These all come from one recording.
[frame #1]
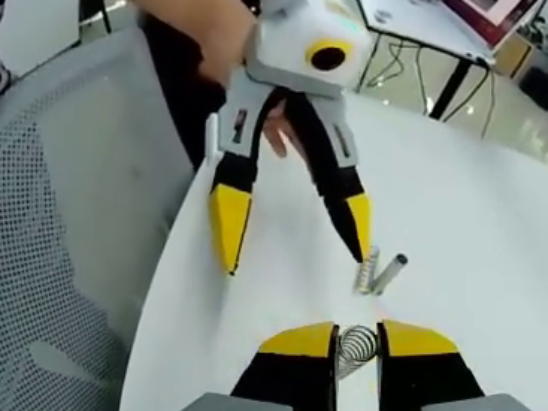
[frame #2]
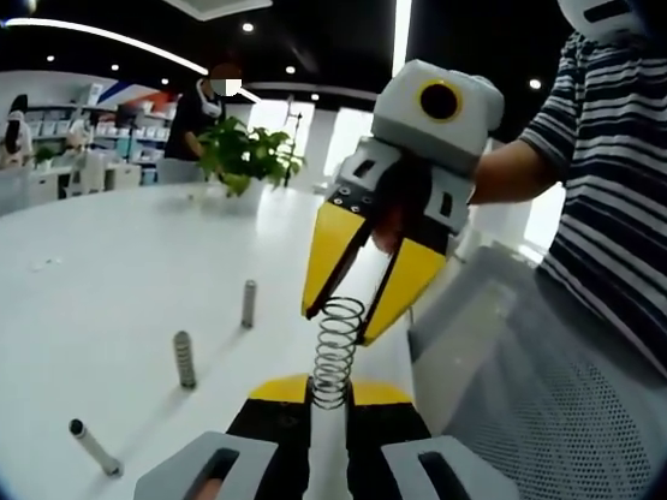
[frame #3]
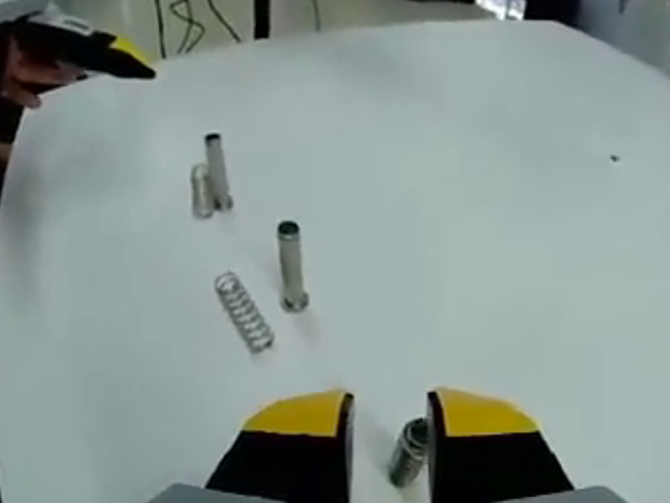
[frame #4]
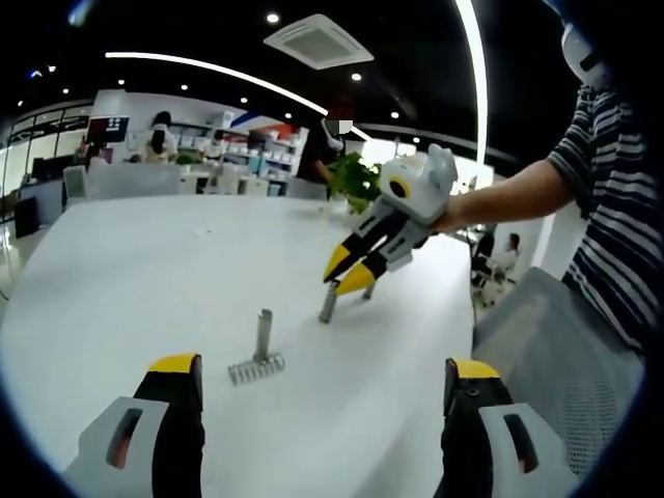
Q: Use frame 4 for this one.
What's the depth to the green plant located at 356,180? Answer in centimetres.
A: 88.3 cm.
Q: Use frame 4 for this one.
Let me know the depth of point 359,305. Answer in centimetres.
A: 33.9 cm.
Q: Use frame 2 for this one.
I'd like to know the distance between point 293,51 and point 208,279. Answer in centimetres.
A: 419.1 cm.
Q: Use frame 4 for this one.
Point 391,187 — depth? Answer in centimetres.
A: 22.4 cm.
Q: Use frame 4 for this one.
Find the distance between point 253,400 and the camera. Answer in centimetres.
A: 14.6 cm.
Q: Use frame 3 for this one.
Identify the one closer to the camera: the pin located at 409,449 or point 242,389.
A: The pin located at 409,449.
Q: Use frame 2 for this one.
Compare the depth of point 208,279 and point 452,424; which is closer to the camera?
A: Point 452,424.
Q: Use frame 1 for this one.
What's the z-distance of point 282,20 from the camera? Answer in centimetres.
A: 17.3 cm.
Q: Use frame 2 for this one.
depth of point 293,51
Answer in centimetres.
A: 306.0 cm.
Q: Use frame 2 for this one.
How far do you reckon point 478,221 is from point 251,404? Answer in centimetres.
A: 493.1 cm.
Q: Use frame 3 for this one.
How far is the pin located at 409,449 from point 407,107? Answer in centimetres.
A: 38.9 cm.
